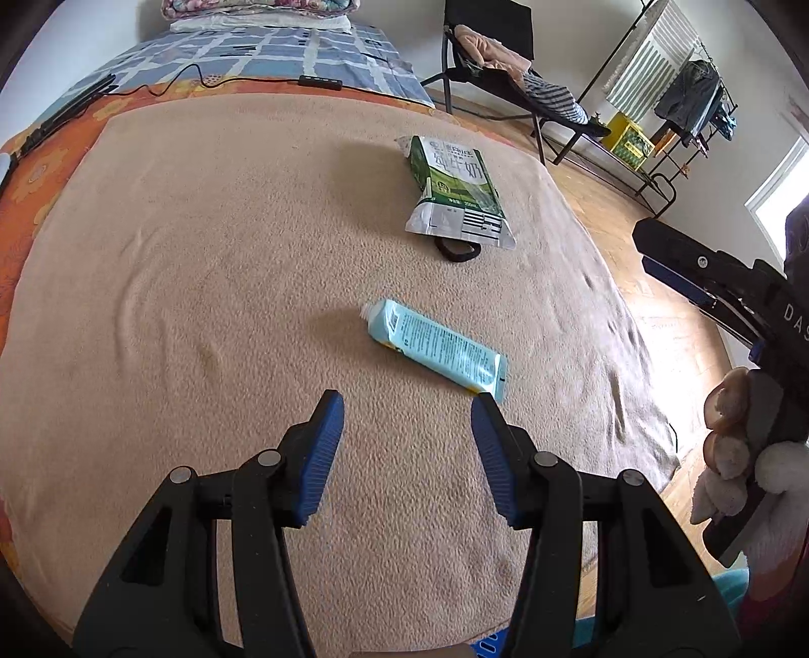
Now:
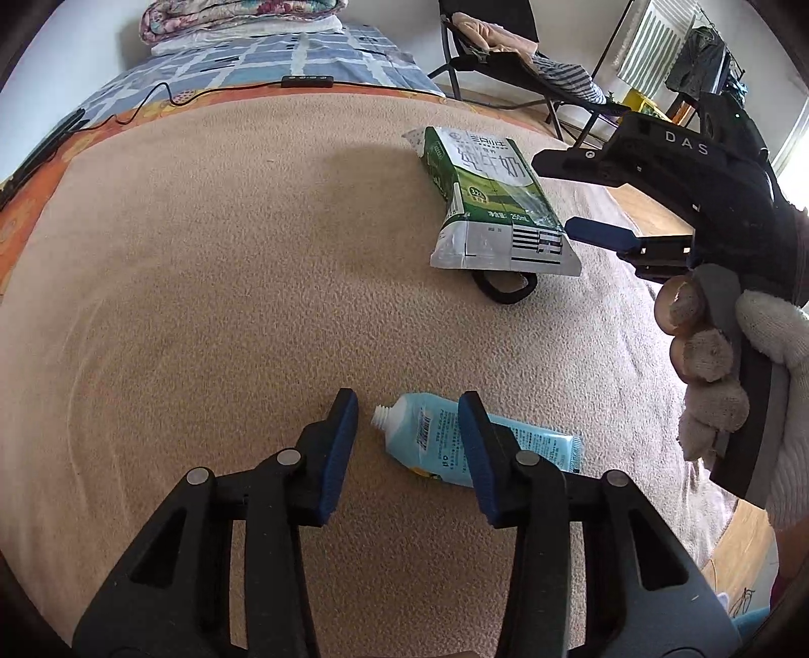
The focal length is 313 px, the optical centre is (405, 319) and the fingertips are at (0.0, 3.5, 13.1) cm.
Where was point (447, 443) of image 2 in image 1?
[408, 332]
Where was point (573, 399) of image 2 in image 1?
[501, 332]
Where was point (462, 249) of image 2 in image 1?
[427, 221]
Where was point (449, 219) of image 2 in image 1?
[421, 201]
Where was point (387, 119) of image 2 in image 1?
[383, 125]
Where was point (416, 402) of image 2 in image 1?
[390, 304]
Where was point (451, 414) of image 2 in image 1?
[412, 317]
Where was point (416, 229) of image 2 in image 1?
[398, 205]
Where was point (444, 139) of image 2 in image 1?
[425, 146]
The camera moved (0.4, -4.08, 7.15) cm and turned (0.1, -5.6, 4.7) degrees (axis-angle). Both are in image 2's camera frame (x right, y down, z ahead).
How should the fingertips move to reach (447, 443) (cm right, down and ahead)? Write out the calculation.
Same point in image 1: (408, 332)
Lens distortion: small
Without the rotation = (408, 332) rotated by (-0.1, 5.6, -4.7) degrees = (440, 331)
Disparity in y = 331 - 443 = -112 px
Pixels from centre = 331 - 319 = 12 px
Depth = (focal length * move down - pixels from centre * move ahead) / disparity = (313 * (-4.08) - 12 * 7.15) / (-112) = (-1277.04 - 85.8) / (-112) = -1362.84 / (-112) = 12.2 cm
Right of the camera ~ 1.7 cm
Down from the camera ~ 5.1 cm
Offset = (right, down, depth) - fingertips = (1.7, 5.1, 12.2) - (0.0, 3.5, 13.1) = (1.7, 1.6, -0.9) cm
Would closing now pinch that exact spot? maybe
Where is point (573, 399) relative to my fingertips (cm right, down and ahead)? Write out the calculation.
Same point in image 1: (501, 332)
Lens distortion: too large to triangulate
Depth by eye ~ 15.0 cm
Right of the camera ~ 9.2 cm
Down from the camera ~ 4.4 cm
Offset = (right, down, depth) - fingertips = (9.2, 4.4, 15.0) - (0.0, 3.5, 13.1) = (9.2, 0.9, 1.9) cm
Would closing now pinch that exact spot? no
